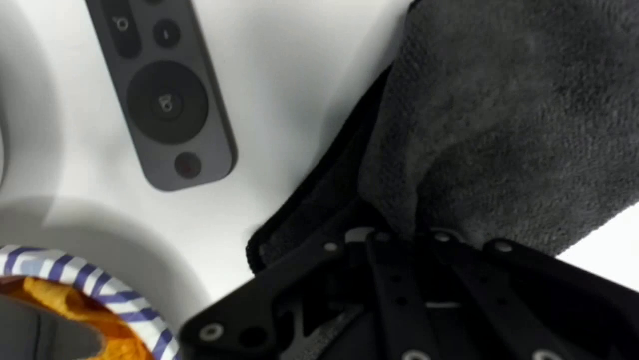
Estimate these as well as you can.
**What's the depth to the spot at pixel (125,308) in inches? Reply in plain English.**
It's roughly 6.2 inches from the lens.

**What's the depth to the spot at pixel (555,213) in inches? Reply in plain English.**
It's roughly 6.1 inches from the lens.

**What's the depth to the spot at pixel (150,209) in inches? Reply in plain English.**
It's roughly 7.4 inches from the lens.

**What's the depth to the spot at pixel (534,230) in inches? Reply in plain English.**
It's roughly 6.1 inches from the lens.

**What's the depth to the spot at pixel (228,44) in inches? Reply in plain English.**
It's roughly 6.7 inches from the lens.

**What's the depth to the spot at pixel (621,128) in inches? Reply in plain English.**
It's roughly 5.8 inches from the lens.

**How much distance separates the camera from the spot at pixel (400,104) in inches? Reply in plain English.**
Maybe 5.5 inches.

